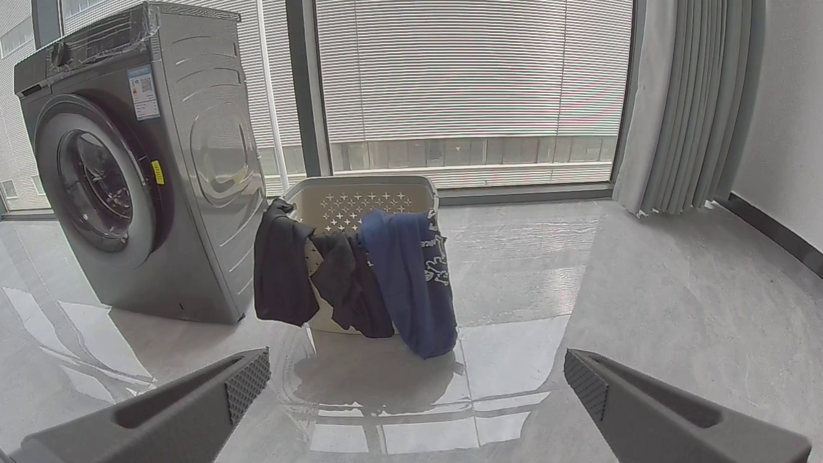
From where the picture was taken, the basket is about 883 millimetres away.
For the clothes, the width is 148 millimetres.
